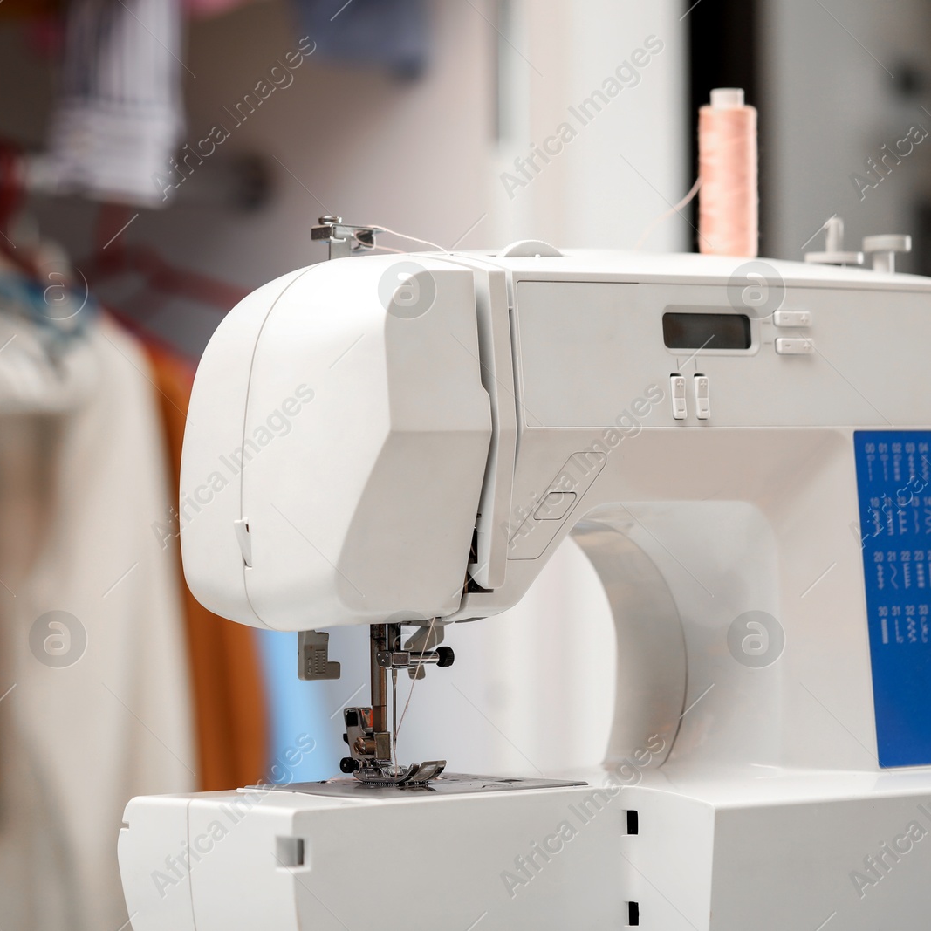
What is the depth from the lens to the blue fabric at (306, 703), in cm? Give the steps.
Opposite edges: (291, 632), (303, 781)
True span across the view: about 7.5 cm
Span in the image = sqrt((303 - 291)^2 + (781 - 632)^2) = 149 px
Focal length: about 3690 px
Depth = focal length * true span / span in the image = 3690 * 7.5 / 149 = 185.7 cm
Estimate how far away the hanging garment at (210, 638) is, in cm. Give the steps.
Opposite edges: (187, 360), (238, 787)
True span across the view: about 21.2 cm
Span in the image = sqrt((238 - 187)^2 + (787 - 360)^2) = 430 px
Depth = focal length * true span / span in the image = 3690 * 21.2 / 430 = 181.9 cm
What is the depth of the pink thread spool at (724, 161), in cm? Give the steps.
Opposite edges: (728, 87), (728, 255)
True span across the view: about 7.0 cm
Span in the image = 255 - 87 = 168 px
Depth = focal length * true span / span in the image = 3690 * 7.0 / 168 = 153.8 cm
